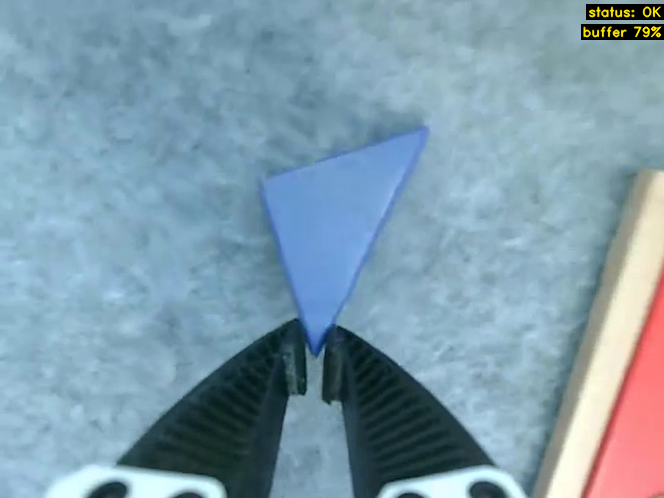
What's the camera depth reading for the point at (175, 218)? 13.8 centimetres, roughly.
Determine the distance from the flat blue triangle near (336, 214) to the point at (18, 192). I'd say 9.7 centimetres.
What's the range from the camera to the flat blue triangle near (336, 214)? About 12.0 centimetres.
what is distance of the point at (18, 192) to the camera 13.9 centimetres, roughly.
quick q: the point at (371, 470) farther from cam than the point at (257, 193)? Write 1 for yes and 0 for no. 0
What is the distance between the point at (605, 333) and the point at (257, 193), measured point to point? Looks like 10.5 centimetres.
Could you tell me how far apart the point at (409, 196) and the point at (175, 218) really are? Close to 6.8 centimetres.
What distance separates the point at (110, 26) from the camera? That's 12.7 centimetres.
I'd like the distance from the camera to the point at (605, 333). It's roughly 13.0 centimetres from the lens.
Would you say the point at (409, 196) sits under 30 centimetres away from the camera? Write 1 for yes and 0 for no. 1
